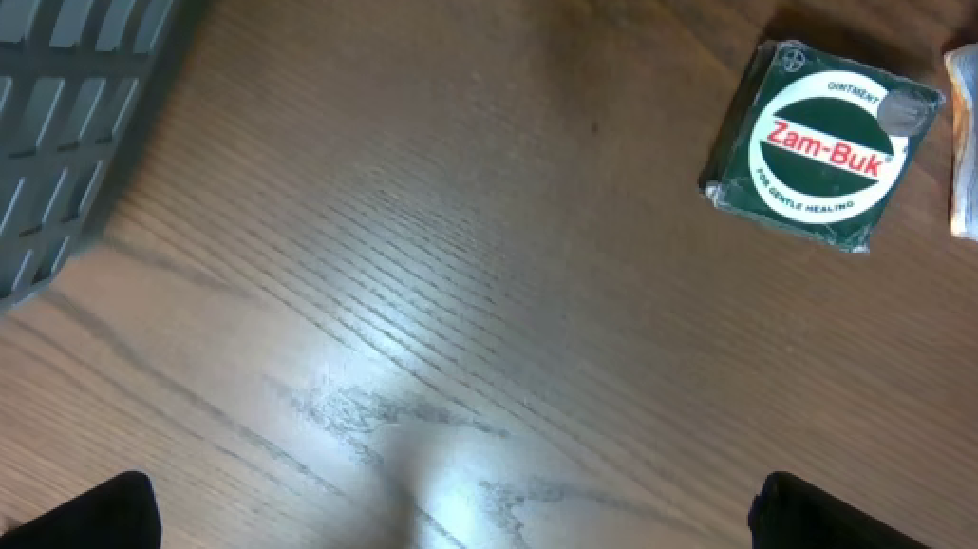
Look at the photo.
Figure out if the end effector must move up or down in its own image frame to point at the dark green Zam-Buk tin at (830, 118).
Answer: up
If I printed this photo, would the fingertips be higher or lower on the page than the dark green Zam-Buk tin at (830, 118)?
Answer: lower
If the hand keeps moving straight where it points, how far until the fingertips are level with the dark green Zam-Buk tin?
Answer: 6.3 inches
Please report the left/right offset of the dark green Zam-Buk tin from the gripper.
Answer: 5.6 inches to the right
